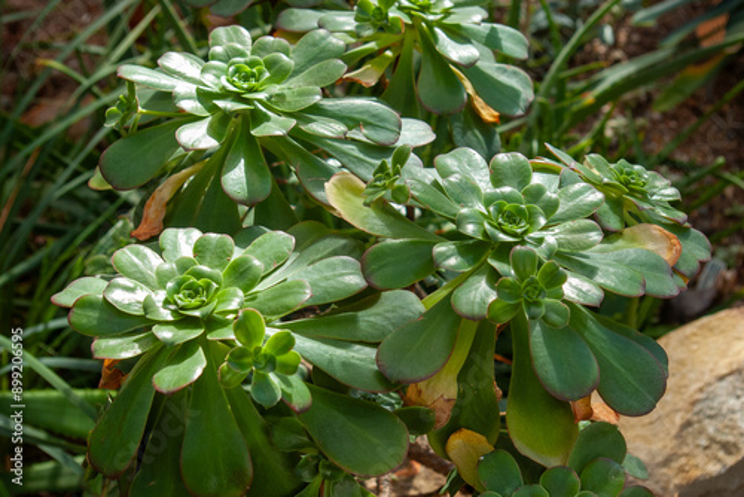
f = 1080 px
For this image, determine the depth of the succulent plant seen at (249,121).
I'd say 65.2 centimetres.
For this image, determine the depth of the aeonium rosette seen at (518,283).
I'd say 56.3 centimetres.
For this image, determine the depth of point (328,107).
I'd say 65.3 centimetres.
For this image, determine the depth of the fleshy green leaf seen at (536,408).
I'd say 59.2 centimetres.
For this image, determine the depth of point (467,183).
I'd say 60.7 centimetres.
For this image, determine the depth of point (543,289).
I'd say 55.8 centimetres.
